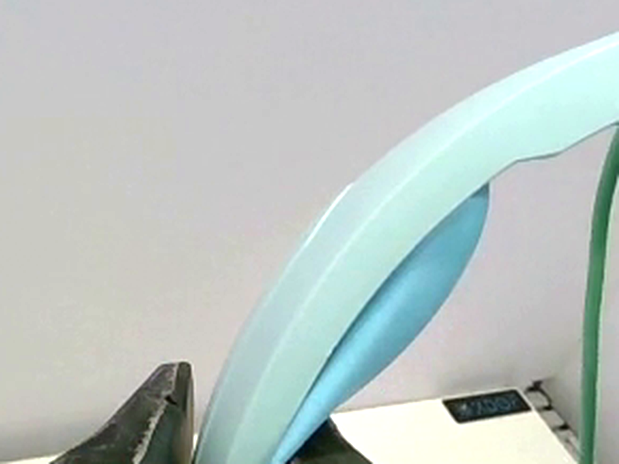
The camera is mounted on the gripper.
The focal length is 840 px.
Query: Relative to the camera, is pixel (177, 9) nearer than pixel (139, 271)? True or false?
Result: true
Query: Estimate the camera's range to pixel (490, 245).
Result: 77.3 centimeters
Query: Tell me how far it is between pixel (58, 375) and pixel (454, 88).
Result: 37.3 centimeters
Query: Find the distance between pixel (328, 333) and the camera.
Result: 9.9 centimeters
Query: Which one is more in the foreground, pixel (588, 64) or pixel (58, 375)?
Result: pixel (588, 64)
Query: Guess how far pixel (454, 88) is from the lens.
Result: 63.0 centimeters
